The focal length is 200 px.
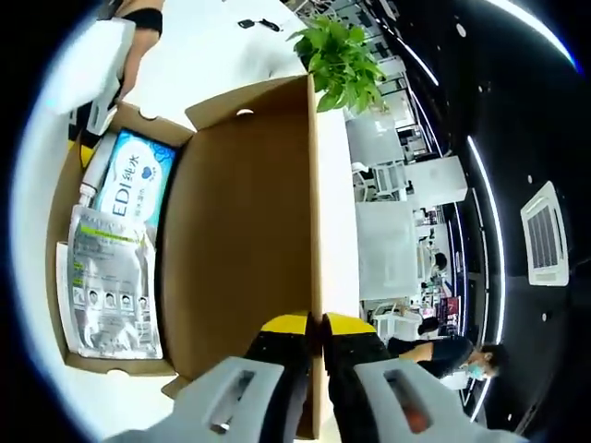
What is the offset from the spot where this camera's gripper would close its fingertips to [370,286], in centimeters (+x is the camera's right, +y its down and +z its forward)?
(25.9, 21.6, 67.0)

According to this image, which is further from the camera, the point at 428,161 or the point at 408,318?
the point at 428,161

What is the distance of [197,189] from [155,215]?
6.9 centimetres

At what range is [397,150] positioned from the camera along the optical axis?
1.445m

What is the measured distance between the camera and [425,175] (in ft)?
13.552

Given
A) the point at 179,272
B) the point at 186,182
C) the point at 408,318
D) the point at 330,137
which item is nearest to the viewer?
the point at 179,272

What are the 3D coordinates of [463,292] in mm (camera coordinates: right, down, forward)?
(3770, 1650, 3462)

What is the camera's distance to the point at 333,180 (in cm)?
72.3

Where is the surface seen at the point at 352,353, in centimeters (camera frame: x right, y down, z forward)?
(1.8, 5.3, 6.5)

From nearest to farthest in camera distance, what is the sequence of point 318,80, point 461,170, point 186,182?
point 186,182 < point 318,80 < point 461,170

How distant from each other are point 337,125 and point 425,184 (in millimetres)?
4257

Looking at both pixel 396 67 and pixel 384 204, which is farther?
pixel 396 67

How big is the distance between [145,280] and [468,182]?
206.17 inches

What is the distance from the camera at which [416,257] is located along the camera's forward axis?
78.4 cm

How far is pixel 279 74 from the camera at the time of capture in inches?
18.29

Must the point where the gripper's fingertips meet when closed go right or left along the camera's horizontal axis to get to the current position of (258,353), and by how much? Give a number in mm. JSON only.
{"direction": "left", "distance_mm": 32}

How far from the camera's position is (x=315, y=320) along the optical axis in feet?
0.323

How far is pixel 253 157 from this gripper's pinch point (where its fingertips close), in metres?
0.146

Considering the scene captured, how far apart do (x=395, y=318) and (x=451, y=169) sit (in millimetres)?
3889

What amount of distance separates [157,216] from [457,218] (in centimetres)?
537.8

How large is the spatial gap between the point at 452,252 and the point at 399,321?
3108 mm

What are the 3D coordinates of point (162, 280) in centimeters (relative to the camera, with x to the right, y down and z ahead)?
(-16.3, 6.2, 16.6)

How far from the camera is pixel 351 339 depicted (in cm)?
7.6

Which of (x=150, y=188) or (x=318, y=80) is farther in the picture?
(x=318, y=80)

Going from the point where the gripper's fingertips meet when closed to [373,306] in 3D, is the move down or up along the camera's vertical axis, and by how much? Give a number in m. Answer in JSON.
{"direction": "down", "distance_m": 1.142}

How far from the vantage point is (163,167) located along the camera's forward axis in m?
0.193

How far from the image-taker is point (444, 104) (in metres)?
3.100
